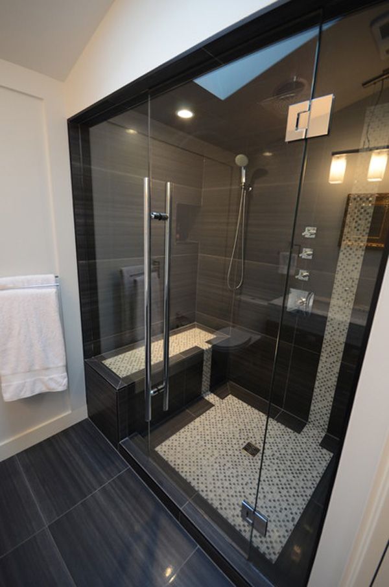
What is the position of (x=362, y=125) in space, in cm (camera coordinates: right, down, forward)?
(92, -93, 141)

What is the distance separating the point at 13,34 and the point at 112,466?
237 centimetres

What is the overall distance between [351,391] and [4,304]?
166 centimetres

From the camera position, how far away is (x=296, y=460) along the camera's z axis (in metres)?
1.60

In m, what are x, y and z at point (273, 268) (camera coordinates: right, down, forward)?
(0.65, -0.20, 2.09)

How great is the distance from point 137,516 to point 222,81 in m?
2.36

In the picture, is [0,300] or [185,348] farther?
[185,348]

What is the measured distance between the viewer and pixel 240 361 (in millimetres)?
2330

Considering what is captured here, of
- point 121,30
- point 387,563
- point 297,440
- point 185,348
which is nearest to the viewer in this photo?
point 387,563

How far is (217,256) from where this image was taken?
93.7 inches

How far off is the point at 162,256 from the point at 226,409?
1408 mm

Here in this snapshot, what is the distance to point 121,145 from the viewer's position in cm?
169

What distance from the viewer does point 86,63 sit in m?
1.34

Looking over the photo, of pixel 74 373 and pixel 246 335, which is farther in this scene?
pixel 246 335

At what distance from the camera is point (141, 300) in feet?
6.48

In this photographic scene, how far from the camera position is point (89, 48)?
1.30m

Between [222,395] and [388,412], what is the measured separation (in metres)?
1.79

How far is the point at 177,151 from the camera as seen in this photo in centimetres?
193

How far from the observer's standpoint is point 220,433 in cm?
188

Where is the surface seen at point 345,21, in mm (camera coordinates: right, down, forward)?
(488, -882, 828)

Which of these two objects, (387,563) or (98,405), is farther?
(98,405)

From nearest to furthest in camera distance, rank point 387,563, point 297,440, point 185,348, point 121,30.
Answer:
point 387,563
point 121,30
point 297,440
point 185,348

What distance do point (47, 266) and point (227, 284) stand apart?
4.78 feet
